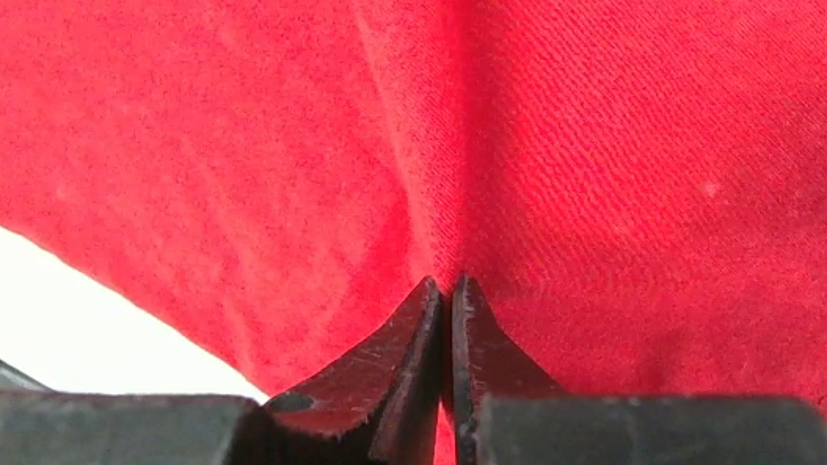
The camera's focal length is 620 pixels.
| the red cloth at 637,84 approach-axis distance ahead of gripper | 3.6 cm |
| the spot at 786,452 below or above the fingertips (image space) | below |
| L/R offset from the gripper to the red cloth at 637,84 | right by 4.5 cm |
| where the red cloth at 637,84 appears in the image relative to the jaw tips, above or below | above |
